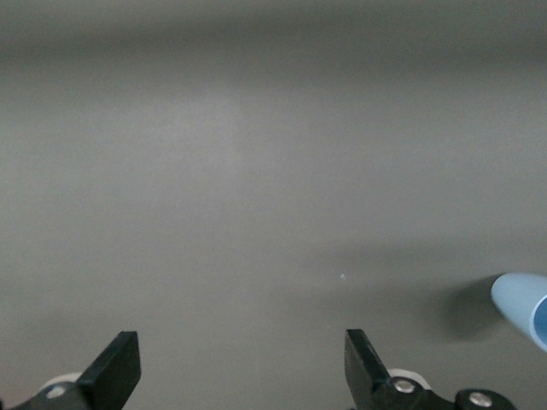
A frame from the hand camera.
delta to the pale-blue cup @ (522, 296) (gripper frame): 316 millimetres right, 52 millimetres down, 249 millimetres forward
